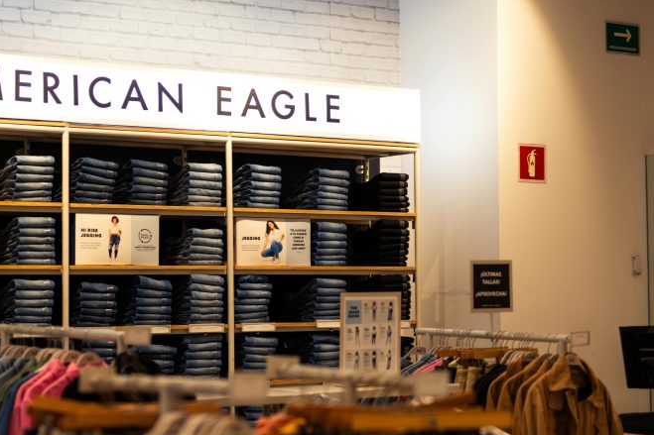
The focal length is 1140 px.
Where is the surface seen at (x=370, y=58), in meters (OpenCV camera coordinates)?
(0.30, -1.08, 7.76)

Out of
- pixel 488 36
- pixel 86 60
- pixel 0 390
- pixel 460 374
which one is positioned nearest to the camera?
pixel 0 390

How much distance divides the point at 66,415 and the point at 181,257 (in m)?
3.45

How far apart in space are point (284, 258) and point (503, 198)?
1480 mm

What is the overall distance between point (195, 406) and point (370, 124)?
13.3 feet

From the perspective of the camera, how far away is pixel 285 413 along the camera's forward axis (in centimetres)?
316

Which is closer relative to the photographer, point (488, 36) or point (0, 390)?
point (0, 390)

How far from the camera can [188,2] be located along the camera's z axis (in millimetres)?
7073

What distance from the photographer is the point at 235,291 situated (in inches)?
253

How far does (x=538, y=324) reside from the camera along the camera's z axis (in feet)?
23.6

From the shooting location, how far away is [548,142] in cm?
731

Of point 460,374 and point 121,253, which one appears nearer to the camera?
point 460,374

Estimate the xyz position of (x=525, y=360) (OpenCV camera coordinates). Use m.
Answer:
(0.80, 0.58, 4.67)

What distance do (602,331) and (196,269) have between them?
111 inches

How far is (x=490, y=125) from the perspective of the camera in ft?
23.4

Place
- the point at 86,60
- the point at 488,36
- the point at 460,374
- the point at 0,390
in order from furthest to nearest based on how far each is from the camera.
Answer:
the point at 488,36 → the point at 86,60 → the point at 460,374 → the point at 0,390

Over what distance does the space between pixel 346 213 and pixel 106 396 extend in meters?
3.63

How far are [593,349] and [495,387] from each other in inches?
120

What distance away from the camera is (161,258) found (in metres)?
6.51

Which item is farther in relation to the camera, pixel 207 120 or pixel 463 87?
pixel 463 87

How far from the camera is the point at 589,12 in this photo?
7548mm

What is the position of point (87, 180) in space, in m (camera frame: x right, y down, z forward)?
(-1.26, -0.19, 5.97)

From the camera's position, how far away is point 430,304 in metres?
7.50
